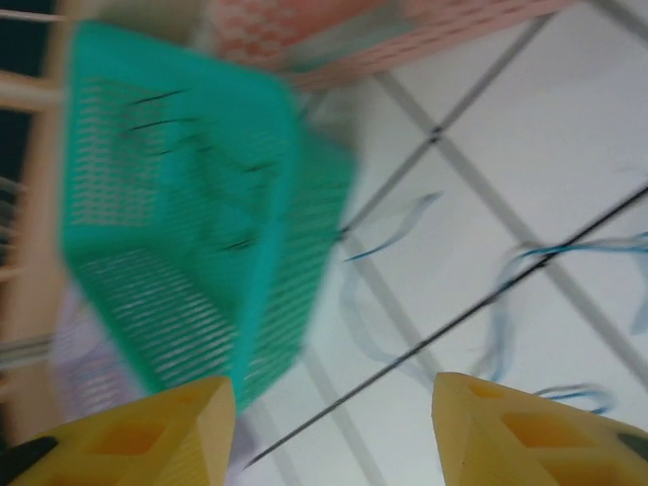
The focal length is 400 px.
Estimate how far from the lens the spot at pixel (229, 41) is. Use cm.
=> 27.1 centimetres
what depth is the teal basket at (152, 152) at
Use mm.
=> 479 millimetres
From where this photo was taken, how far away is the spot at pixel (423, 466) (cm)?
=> 27.5 centimetres
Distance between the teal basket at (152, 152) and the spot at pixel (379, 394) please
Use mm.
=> 380 millimetres
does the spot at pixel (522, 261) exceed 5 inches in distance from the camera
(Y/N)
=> Y
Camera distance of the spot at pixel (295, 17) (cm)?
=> 31.0 centimetres
